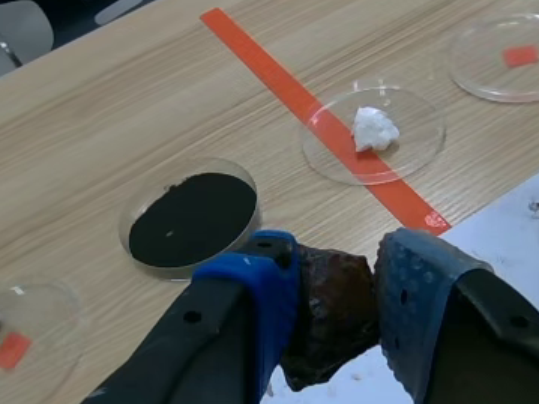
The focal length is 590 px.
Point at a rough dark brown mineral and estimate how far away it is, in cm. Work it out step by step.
Pixel: (337, 323)
Edge pixels: (325, 382), (345, 253)
Size in pixels = √((345 − 325)² + (382 − 253)²) = 131 px
Physical size ≈ 3.3 cm
Distance from the camera = focal length × physical size / size in pixels = 590 × 3.3 / 131 = 14.9 cm
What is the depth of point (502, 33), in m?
0.418
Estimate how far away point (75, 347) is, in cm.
33.2
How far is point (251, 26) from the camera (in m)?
0.493
